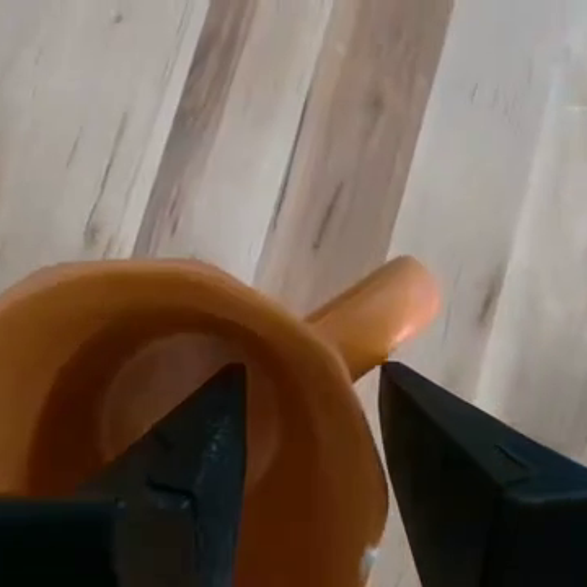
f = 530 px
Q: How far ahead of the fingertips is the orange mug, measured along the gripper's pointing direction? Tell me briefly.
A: Looks like 11mm.
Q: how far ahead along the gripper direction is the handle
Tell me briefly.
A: Approximately 7mm.
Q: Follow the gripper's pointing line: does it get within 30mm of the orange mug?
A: no
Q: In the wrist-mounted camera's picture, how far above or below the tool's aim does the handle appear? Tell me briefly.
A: That's 14mm up, gripper frame.
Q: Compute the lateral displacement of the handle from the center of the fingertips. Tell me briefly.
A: Maybe 14mm to the right.
